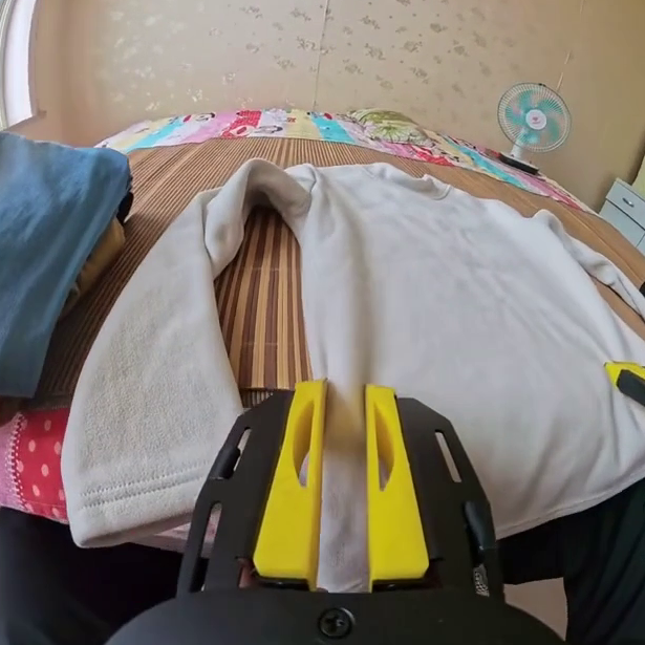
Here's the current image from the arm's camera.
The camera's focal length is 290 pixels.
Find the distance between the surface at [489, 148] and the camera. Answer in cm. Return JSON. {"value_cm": 153.1}
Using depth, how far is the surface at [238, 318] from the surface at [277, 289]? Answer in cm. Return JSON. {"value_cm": 4.7}
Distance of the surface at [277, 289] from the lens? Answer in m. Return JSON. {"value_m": 0.265}
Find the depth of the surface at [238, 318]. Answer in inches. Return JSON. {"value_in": 9.3}
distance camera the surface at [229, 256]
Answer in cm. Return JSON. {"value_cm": 26.6}
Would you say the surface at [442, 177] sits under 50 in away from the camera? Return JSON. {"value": true}
